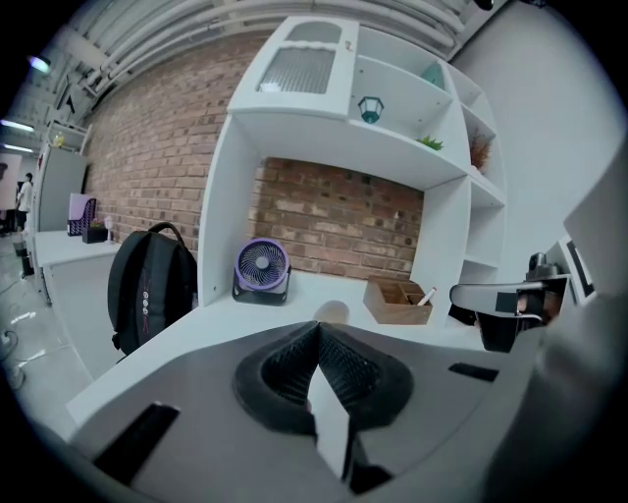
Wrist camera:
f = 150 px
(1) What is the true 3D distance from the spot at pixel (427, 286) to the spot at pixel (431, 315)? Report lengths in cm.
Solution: Roughly 10.4 cm
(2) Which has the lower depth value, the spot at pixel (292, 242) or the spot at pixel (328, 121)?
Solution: The spot at pixel (328, 121)
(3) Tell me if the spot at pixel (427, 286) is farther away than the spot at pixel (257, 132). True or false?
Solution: True
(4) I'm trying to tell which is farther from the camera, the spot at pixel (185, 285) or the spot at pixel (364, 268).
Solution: The spot at pixel (364, 268)
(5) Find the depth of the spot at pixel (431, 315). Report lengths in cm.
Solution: Roughly 39.7 cm
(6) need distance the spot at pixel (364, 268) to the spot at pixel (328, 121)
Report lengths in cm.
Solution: Roughly 56.1 cm
